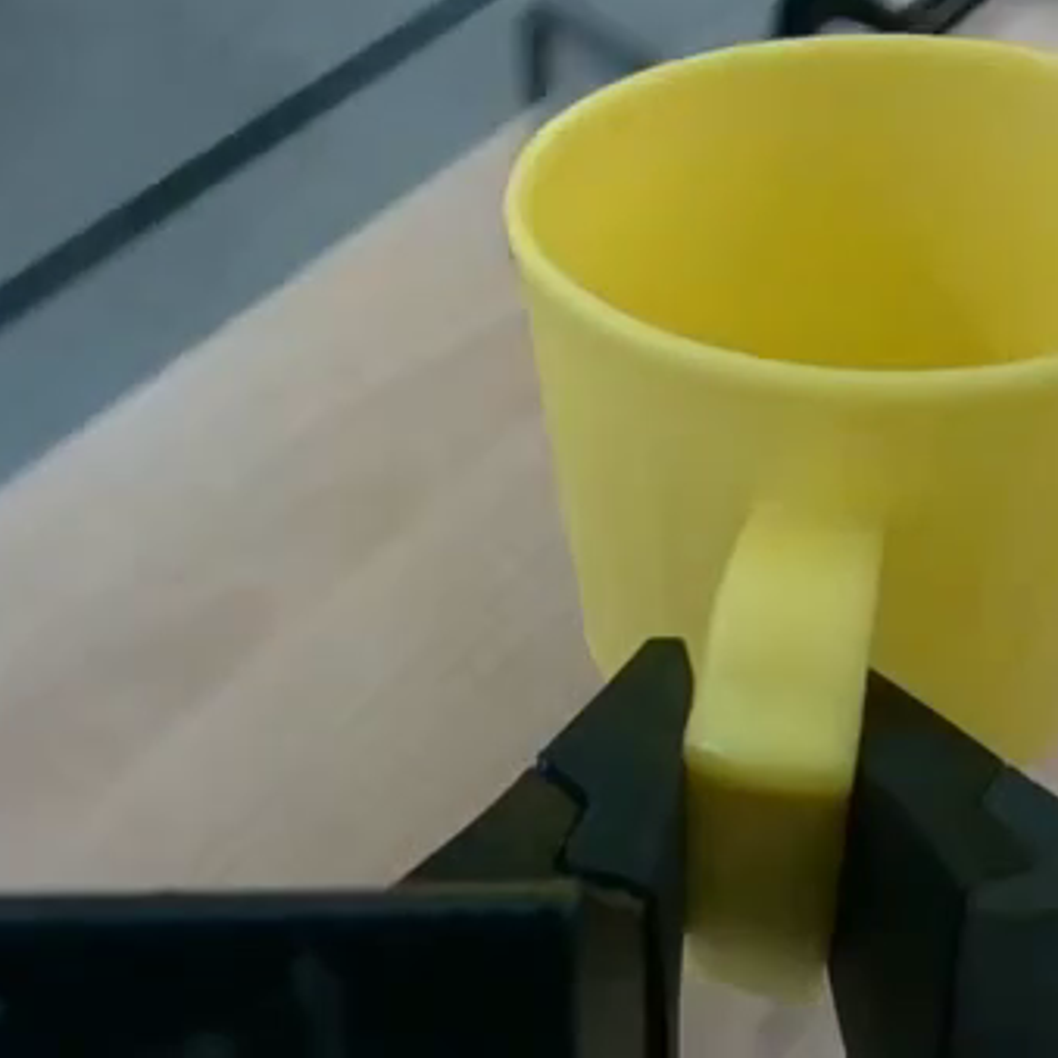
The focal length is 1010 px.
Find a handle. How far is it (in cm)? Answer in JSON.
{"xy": [775, 713], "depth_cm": 8.2}
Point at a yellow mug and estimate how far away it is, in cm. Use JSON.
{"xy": [894, 248], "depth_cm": 15.8}
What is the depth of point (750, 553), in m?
0.096
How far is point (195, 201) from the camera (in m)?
1.601
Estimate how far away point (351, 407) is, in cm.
26.2
